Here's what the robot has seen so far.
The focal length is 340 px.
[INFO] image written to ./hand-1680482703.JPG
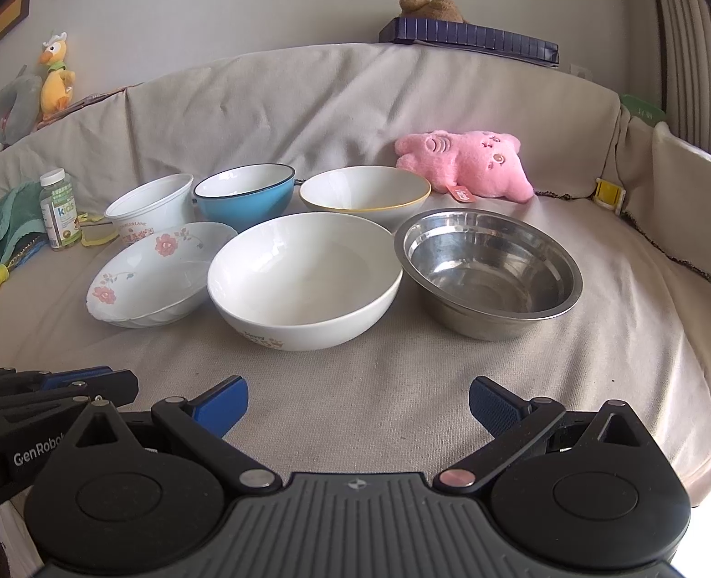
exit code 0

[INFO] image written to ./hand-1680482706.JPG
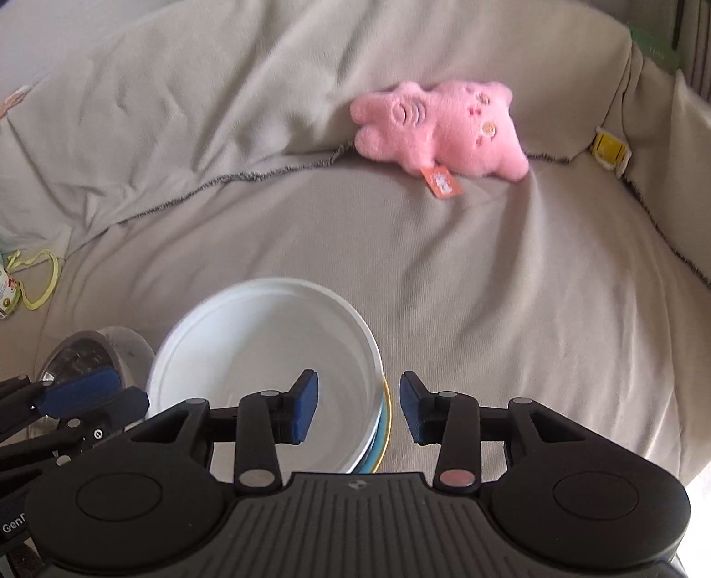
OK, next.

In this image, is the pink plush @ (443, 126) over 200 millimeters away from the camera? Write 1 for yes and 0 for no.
1
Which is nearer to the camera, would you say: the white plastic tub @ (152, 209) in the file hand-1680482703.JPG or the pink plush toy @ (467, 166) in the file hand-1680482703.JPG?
The white plastic tub is nearer.
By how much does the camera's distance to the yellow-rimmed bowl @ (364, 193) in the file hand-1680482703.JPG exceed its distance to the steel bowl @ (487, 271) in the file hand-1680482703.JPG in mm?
99 millimeters behind.
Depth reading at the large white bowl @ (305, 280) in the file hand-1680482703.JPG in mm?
I'd estimate 336 millimeters.
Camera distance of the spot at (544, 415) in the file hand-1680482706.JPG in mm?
Around 77 millimeters.
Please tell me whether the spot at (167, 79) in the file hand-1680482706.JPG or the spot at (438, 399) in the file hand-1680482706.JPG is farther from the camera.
My answer is the spot at (167, 79) in the file hand-1680482706.JPG.
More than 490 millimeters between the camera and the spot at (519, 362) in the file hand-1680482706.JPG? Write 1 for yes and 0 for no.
0
